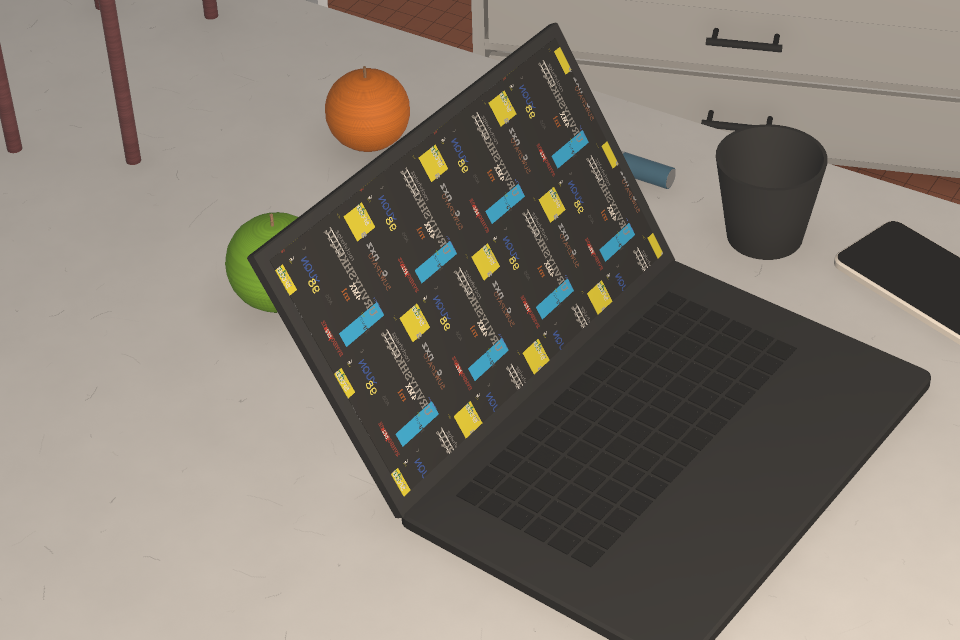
**Question:** Measure the surface at [330, 172] to the cup at [769, 210], straight line.
**Answer:** ~0.37 metres

**Question:** Could you check if the cup at [769, 210] is closer to the camera than 0.8 metres? (Y/N)
**Answer:** N

**Question:** I want to know how far the surface at [330, 172] is from the camera.
**Answer:** ~1.68 metres

**Question:** Tell me the distance between the camera and the laptop at [570, 365].
**Answer:** ~1.48 metres

